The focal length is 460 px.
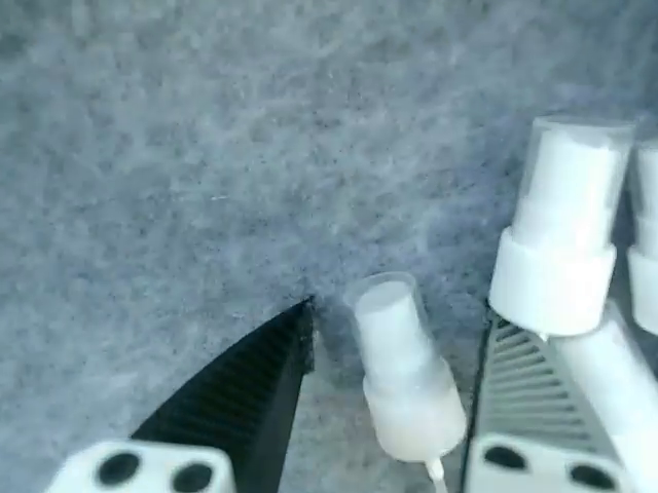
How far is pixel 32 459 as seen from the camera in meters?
0.142

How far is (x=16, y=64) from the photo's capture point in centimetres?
9.4

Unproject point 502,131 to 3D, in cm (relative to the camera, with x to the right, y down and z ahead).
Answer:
(3.5, -2.3, 9.4)

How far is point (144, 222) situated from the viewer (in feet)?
0.350

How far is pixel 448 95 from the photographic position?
9.2 centimetres

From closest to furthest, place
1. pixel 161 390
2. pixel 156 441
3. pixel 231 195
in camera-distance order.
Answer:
pixel 156 441
pixel 231 195
pixel 161 390

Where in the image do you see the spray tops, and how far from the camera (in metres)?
[406, 379], 0.104 metres

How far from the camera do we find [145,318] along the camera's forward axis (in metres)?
0.118

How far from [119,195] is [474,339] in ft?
0.295

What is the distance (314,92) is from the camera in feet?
0.305

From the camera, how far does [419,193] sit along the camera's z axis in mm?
100

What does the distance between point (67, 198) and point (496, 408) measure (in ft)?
0.331

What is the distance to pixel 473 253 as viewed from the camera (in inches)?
4.13

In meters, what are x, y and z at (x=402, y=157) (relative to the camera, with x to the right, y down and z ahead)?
(0.015, -0.018, 0.097)

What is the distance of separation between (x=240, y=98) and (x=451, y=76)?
42 millimetres

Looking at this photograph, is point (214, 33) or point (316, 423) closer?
point (214, 33)

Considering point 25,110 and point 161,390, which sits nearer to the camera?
point 25,110
